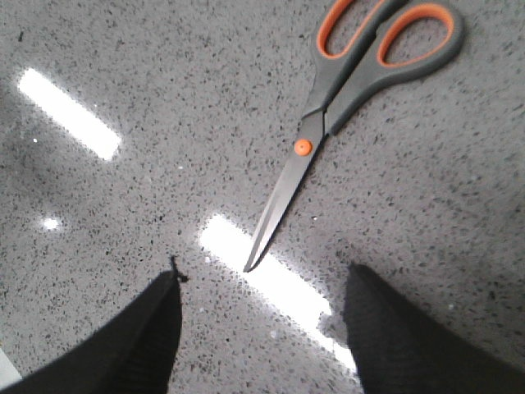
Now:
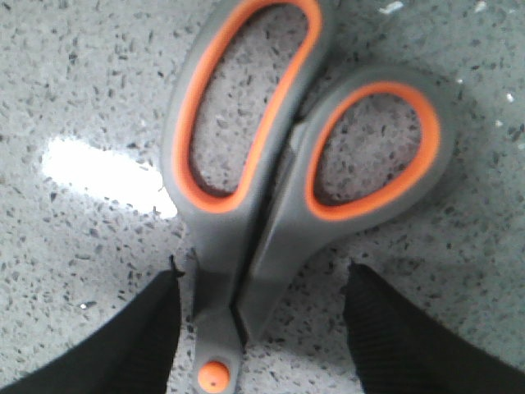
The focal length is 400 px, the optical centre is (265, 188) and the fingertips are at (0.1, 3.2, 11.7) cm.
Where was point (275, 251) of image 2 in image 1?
[353, 81]
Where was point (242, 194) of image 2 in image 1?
[345, 51]
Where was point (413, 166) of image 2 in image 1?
[440, 44]
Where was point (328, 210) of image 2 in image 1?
[387, 64]
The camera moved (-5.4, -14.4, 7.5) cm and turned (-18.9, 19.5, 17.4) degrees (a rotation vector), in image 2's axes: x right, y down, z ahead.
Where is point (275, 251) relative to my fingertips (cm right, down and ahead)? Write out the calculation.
Match in image 1: (353, 81)
Lens distortion: small
With the camera's turn undone = (353, 81) rotated by (18.9, -19.5, -17.4) degrees = (154, -83)
Disparity in y = -83 - 251 = -334 px
Pixels from centre = -83 - 188 = -271 px
Depth = (focal length · move down - pixels from centre · move ahead) / disparity = (400 · (-14.4) - (-271) · 7.5) / (-334) = (-5760 - (-2032.5)) / (-334) = -3727.5 / (-334) = 11.2 cm
Right of the camera = (x - centre x) · depth / focal length = (275 - 265) · 11.2 / 400 = 0.3 cm
Down from the camera = (y - centre y) · depth / focal length = (251 - 188) · 11.2 / 400 = 1.8 cm
Offset = (right, down, depth) - fingertips = (0.3, 1.8, 11.2) - (0.1, 3.2, 11.7) = (0.2, -1.4, -0.5) cm
Between the fingers? maybe
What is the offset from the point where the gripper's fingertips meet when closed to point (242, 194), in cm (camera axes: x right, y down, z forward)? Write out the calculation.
Match in image 1: (345, 51)
Lens distortion: small
With the camera's turn undone = (345, 51) rotated by (18.9, -19.5, -17.4) degrees = (133, -124)
Disparity in y = -124 - 194 = -318 px
Pixels from centre = -124 - 188 = -312 px
Depth = (focal length · move down - pixels from centre · move ahead) / disparity = (400 · (-14.4) - (-312) · 7.5) / (-318) = (-5760 - (-2340)) / (-318) = -3420 / (-318) = 10.8 cm
Right of the camera = (x - centre x) · depth / focal length = (242 - 265) · 10.8 / 400 = -0.6 cm
Down from the camera = (y - centre y) · depth / focal length = (194 - 188) · 10.8 / 400 = 0.2 cm
Offset = (right, down, depth) - fingertips = (-0.6, 0.2, 10.8) - (0.1, 3.2, 11.7) = (-0.7, -3.0, -0.9) cm
Between the fingers? no
